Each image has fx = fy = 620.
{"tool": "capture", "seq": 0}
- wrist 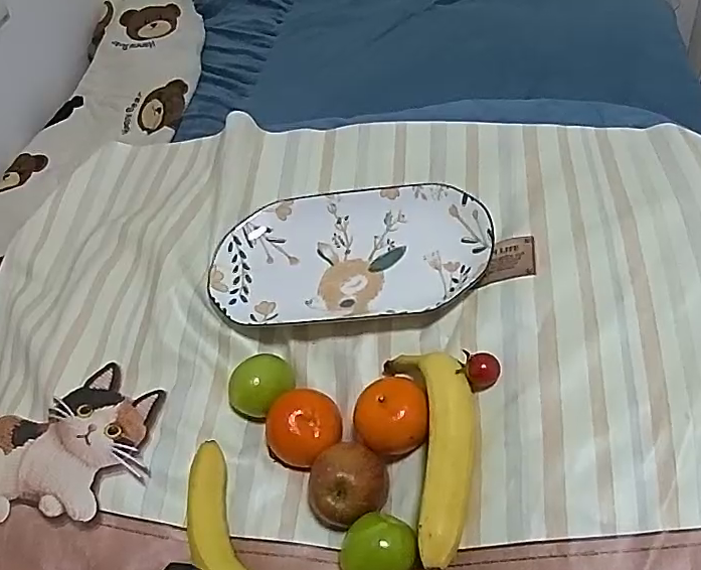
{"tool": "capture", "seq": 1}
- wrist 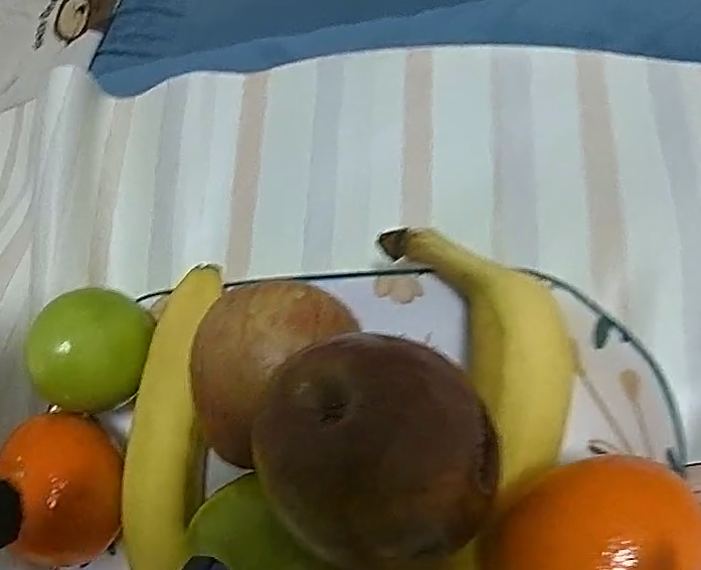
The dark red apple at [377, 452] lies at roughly 14 cm from the camera.
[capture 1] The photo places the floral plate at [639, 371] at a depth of 19 cm.
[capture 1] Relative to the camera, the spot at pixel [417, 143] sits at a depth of 27 cm.
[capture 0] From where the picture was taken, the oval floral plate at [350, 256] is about 62 cm away.
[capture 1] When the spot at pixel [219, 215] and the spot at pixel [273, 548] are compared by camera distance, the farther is the spot at pixel [219, 215].
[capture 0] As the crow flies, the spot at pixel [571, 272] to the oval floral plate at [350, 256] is 22 cm.
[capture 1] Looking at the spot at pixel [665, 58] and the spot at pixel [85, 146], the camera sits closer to the spot at pixel [665, 58].
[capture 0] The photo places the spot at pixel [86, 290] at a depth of 64 cm.
